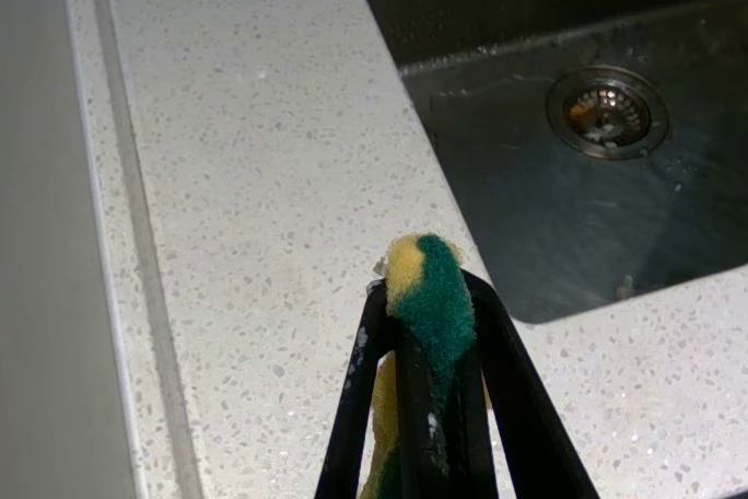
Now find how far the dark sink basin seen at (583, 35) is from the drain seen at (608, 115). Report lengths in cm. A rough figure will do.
10cm
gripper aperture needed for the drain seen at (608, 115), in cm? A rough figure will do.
12cm
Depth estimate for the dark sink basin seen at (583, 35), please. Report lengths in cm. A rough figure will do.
73cm
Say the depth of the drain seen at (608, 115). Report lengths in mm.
698mm
